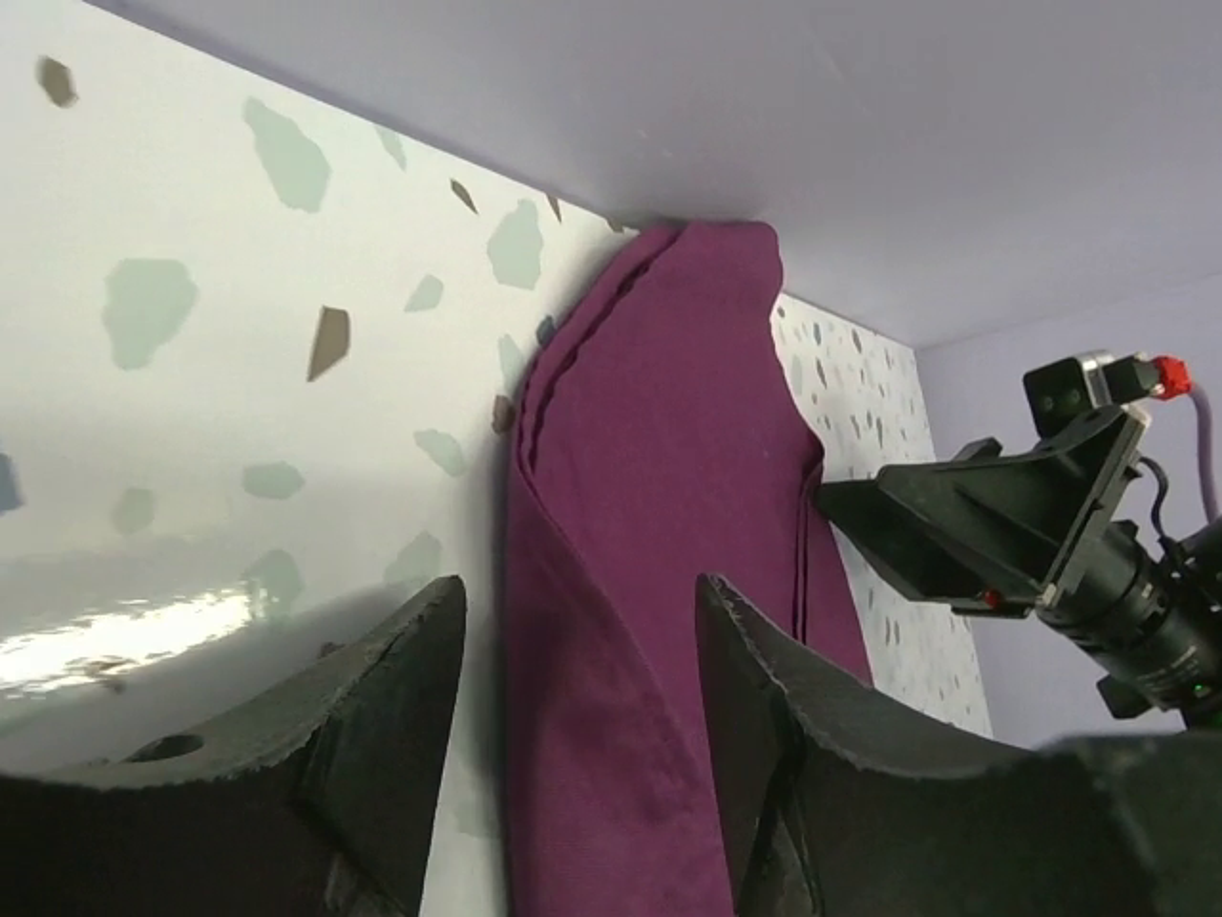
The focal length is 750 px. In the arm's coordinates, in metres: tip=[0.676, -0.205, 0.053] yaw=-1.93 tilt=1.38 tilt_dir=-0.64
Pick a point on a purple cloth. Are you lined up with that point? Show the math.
Purple cloth: at (663, 467)
Going straight down, the gripper lands at: (466, 606)
Offset right in the picture ≈ 0.082 m
Offset up in the picture ≈ 0.061 m
Picture right, in the arm's axes = (cos(yaw), sin(yaw)) = (cos(-1.93), sin(-1.93)) = (-0.352, -0.936)
Picture up, in the arm's axes = (-sin(yaw), cos(yaw)) = (0.936, -0.352)
Move = offset right × picture right + offset up × picture up = 0.082 × (-0.352, -0.936) + 0.061 × (0.936, -0.352) = (0.028, -0.098) m
Target = tip + move = (0.676, -0.205) + (0.028, -0.098) = (0.704, -0.303) m
Length of the move = √(0.028² + (-0.098)²) = 0.102 m
Lined up (within 0.02 m)? 0.102 ≥ 0.02, so no
